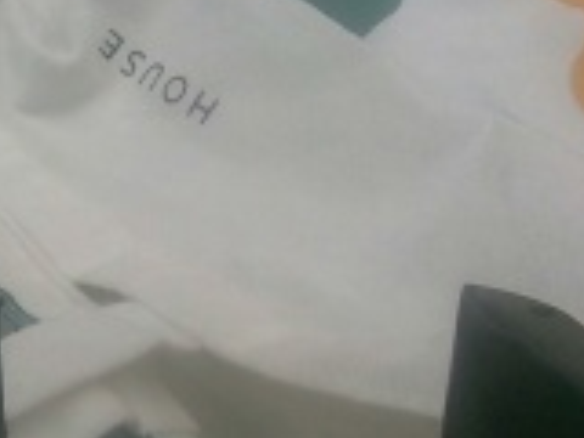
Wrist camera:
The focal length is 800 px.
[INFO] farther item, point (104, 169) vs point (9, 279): point (104, 169)
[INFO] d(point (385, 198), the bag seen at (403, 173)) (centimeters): 0.9
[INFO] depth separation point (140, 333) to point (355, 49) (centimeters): 9.4
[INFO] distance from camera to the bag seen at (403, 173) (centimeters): 22.4
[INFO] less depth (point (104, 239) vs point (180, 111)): point (104, 239)
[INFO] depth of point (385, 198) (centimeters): 22.1
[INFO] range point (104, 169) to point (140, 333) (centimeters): 9.5
